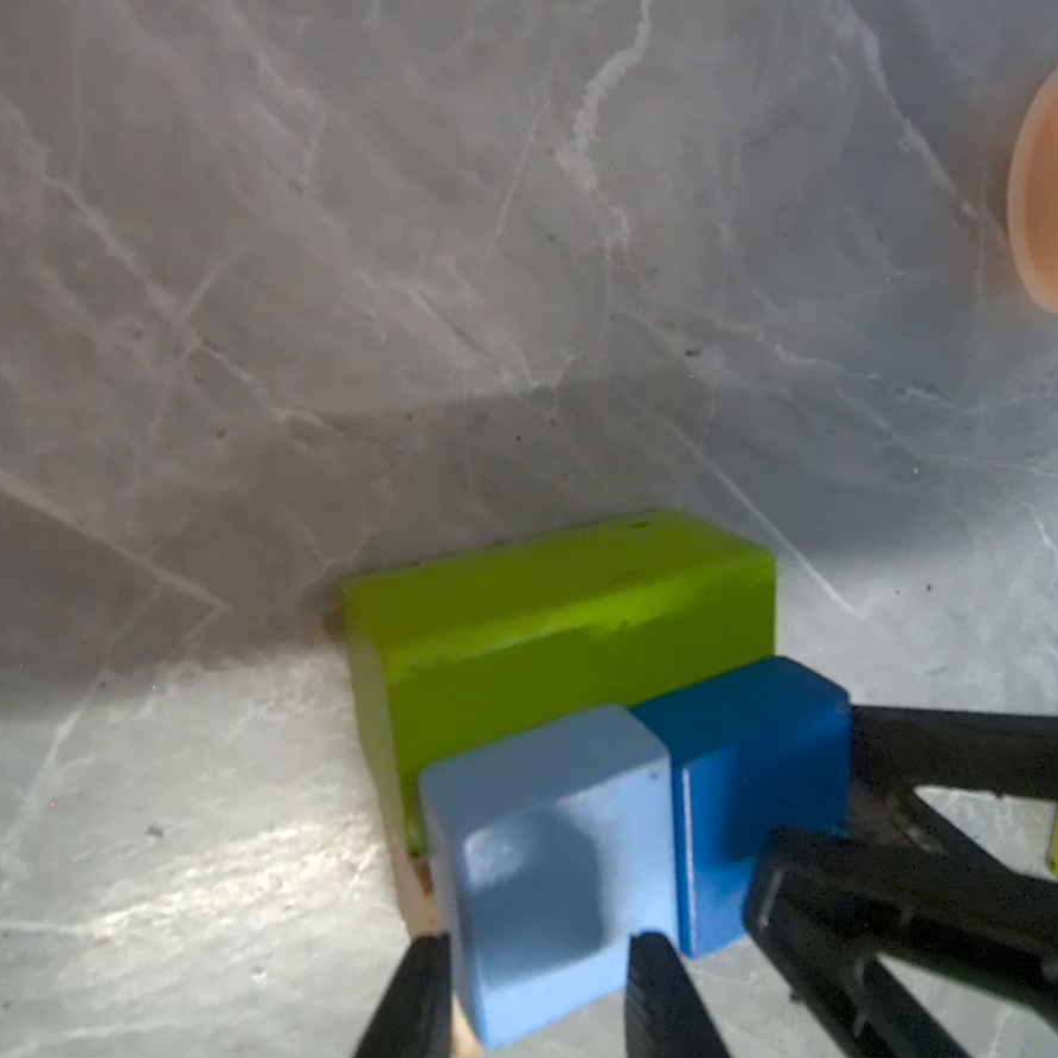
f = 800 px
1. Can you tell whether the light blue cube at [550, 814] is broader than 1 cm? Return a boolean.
True
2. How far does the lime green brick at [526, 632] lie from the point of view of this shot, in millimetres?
Around 104 mm.
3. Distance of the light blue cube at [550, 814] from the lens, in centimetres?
It's 9.3 cm away.
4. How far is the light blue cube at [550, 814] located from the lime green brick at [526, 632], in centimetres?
Just about 2.2 cm.
